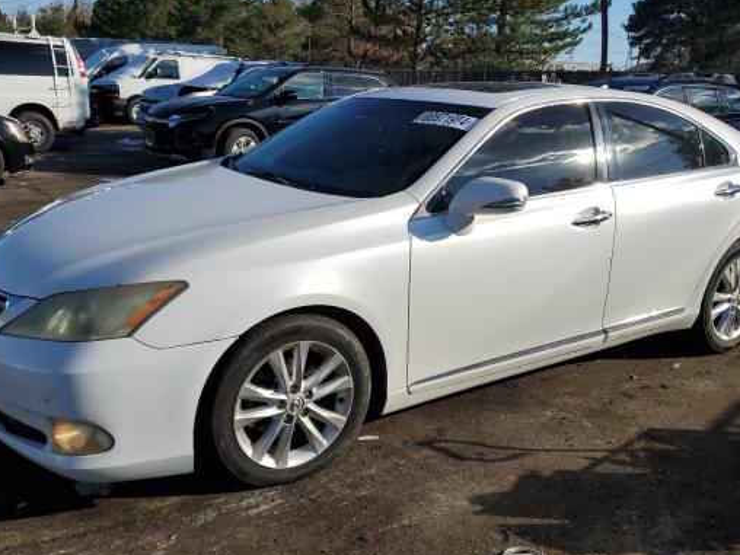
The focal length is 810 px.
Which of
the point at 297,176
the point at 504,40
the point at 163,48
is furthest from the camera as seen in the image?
the point at 504,40

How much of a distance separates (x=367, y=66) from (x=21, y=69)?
32.9m

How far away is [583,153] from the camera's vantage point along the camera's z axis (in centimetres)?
417

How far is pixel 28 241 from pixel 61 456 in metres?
1.03

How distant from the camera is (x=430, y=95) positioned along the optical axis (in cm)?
445

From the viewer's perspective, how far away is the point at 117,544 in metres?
2.91

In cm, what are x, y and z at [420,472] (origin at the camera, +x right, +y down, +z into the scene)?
(22, 84, 348)

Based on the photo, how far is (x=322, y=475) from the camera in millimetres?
3433

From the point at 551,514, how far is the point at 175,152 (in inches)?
378

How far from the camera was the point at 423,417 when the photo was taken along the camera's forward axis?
4.02 metres

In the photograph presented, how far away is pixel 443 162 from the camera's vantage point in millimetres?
3729

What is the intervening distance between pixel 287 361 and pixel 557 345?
5.00 ft

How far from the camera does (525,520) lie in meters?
3.14

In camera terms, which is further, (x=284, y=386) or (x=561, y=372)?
(x=561, y=372)

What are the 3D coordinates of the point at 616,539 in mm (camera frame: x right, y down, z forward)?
(928, 986, 3031)

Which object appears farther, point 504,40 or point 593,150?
point 504,40

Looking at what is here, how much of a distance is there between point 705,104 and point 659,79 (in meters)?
0.82

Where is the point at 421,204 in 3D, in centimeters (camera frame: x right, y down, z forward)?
(23, -32, 356)

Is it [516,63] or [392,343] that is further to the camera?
[516,63]

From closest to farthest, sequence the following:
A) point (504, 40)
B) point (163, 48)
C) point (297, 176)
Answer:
1. point (297, 176)
2. point (163, 48)
3. point (504, 40)

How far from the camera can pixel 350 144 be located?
424cm

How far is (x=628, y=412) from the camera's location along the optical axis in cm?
414

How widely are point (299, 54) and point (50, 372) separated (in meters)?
52.4
